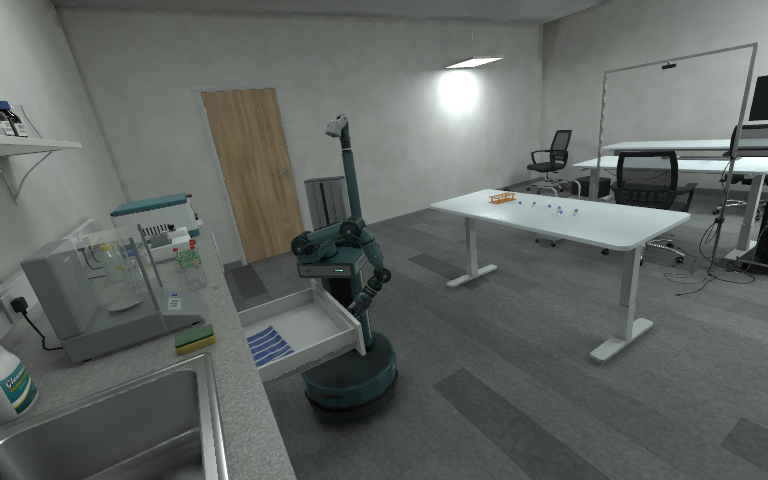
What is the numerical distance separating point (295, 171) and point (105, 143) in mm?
1873

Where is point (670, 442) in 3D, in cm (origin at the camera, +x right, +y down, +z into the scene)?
(121.9, 86.2, 143.8)

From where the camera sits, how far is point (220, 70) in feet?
11.964

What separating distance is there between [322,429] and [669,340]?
6.809 ft

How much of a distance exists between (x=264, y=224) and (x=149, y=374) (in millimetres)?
3564

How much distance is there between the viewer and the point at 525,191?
6059 millimetres

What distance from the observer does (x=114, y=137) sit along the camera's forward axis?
3.323 metres

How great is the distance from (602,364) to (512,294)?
2.952ft

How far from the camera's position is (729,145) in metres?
3.705

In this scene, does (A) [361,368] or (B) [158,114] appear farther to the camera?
(B) [158,114]

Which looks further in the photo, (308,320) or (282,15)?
(282,15)

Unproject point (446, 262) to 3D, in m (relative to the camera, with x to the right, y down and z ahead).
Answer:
(0.651, 0.234, 3.518)

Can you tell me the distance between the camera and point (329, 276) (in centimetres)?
154.5

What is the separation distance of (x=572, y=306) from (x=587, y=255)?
1.029 metres

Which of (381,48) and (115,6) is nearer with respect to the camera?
(115,6)

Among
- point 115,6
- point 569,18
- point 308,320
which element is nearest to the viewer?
point 308,320

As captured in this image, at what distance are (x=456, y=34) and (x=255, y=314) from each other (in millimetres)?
5148

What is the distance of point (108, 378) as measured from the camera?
84.1cm

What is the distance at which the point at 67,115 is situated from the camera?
2349mm

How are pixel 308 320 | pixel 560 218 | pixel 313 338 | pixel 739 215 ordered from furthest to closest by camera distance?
pixel 739 215, pixel 560 218, pixel 308 320, pixel 313 338

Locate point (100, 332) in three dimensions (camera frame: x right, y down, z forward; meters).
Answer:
(-0.768, 0.251, 0.915)

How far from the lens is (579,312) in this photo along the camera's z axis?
2.400 meters

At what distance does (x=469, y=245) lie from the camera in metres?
2.976
